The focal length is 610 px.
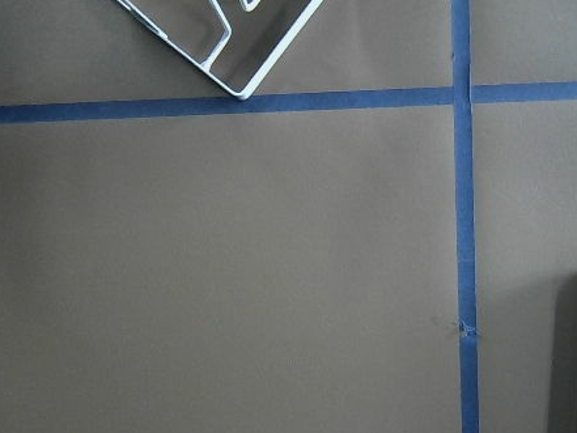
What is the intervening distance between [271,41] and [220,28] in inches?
1.14

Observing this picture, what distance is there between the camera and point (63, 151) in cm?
35.4

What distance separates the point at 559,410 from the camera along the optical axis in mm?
332

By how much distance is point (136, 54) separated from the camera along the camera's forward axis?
350 millimetres

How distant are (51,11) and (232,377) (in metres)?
0.229

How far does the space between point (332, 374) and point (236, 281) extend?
0.251 feet

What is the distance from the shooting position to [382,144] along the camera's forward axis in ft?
1.114

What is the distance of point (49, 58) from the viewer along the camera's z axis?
354 millimetres

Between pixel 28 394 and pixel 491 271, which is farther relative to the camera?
pixel 28 394

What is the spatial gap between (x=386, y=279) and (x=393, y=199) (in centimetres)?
4.5

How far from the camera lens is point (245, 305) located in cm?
34.6

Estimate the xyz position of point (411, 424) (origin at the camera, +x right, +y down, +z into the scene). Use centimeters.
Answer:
(7.0, 11.9, 33.9)

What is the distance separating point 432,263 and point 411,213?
30mm

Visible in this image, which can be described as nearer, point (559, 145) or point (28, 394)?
point (559, 145)

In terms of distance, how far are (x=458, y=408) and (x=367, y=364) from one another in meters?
0.058

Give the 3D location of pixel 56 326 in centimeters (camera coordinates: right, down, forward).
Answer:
(-13.2, 6.3, 35.5)

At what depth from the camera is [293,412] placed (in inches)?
13.57

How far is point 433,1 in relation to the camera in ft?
1.103

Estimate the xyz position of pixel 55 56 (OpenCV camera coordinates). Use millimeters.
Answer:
(-129, -89, 354)

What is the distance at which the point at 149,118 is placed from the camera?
35.0 centimetres
